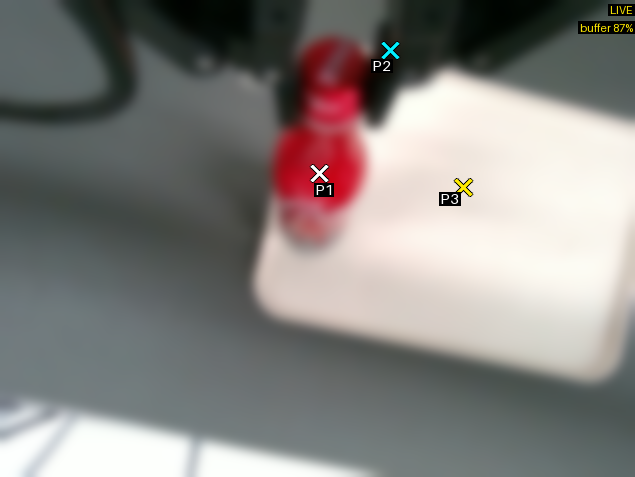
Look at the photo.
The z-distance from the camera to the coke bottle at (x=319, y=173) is 0.182 metres.
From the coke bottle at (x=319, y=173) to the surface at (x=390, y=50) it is 0.075 metres.
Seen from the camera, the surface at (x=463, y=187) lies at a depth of 0.392 metres.
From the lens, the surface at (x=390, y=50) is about 0.116 metres away.
